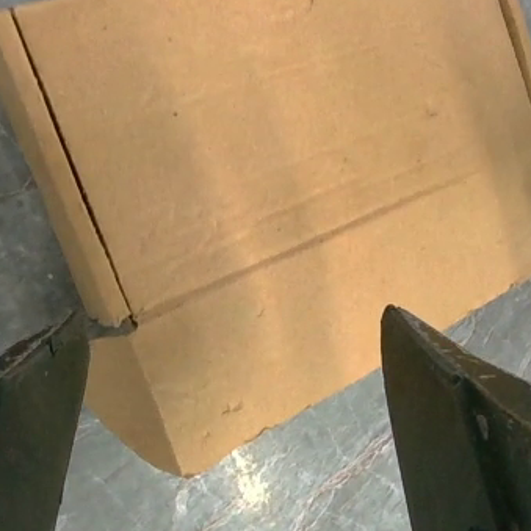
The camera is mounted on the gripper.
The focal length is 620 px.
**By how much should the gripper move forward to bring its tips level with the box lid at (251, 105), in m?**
0.071 metres

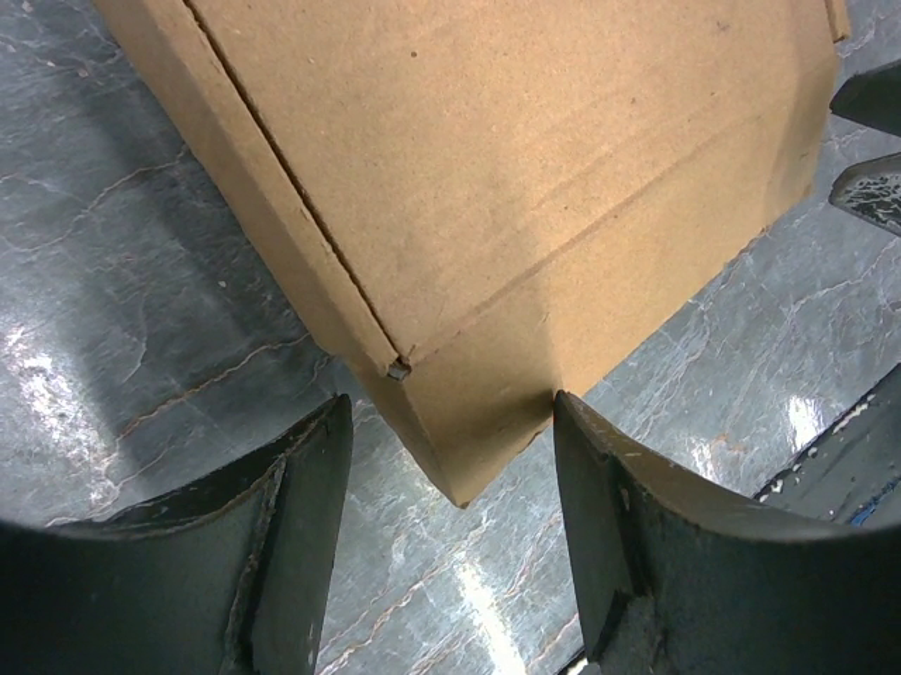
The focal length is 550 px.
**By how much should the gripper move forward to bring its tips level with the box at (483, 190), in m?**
0.016 metres

